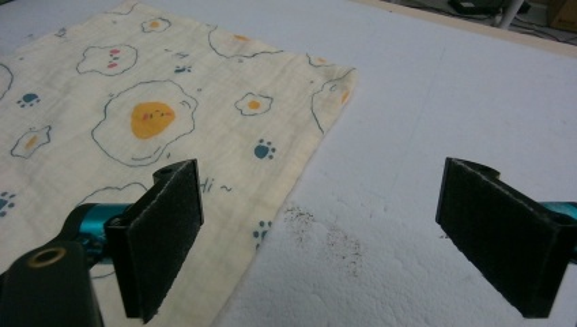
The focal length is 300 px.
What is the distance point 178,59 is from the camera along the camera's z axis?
27.0 centimetres

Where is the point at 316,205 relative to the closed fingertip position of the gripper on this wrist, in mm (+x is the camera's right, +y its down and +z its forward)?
(8, 18, 63)

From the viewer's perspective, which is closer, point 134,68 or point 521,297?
point 521,297

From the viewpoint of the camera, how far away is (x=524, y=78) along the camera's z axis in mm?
262

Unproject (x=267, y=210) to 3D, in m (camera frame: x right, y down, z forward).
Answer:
(-0.012, 0.028, 0.172)

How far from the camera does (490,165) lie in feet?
0.65

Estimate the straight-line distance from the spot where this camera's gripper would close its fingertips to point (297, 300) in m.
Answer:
0.07

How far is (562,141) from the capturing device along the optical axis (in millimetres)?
213

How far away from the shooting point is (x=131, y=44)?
0.939 feet

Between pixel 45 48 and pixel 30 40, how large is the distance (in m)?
0.03

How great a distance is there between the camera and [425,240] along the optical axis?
162 millimetres

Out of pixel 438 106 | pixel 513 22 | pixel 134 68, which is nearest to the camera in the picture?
pixel 438 106

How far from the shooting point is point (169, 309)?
0.450ft

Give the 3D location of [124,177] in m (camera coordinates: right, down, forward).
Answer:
(-0.103, 0.009, 0.185)

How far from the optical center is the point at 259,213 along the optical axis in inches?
6.72

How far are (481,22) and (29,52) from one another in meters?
2.11

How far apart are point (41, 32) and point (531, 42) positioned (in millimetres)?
503

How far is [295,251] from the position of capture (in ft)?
0.51

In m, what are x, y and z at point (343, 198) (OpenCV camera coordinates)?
(0.033, 0.021, 0.179)

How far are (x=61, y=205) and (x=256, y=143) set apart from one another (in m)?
0.12

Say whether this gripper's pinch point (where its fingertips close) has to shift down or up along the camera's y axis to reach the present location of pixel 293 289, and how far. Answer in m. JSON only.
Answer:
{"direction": "down", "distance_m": 0.055}

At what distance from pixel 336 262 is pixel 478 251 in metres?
0.08

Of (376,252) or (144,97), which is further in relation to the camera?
(144,97)

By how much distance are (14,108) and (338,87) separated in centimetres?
25.3

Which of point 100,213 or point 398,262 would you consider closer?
point 100,213

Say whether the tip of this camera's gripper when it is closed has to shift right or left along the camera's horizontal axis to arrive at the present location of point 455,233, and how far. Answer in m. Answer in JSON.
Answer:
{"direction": "right", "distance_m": 0.043}

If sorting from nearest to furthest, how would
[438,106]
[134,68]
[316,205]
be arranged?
[316,205]
[438,106]
[134,68]
